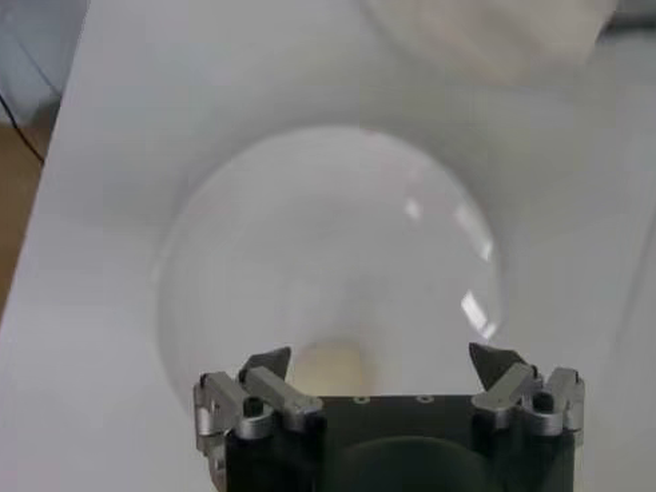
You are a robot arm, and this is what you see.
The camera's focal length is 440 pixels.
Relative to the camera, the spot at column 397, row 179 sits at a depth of 40.0 cm.
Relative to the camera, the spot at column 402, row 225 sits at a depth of 41.2 cm.
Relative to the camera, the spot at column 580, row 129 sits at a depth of 44.4 cm.
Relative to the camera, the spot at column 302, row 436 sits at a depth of 14.8 cm.
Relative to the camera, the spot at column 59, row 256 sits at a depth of 36.9 cm.
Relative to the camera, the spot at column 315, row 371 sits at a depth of 40.7 cm.
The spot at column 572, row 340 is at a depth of 45.9 cm.
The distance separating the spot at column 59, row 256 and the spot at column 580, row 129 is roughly 50.4 cm.
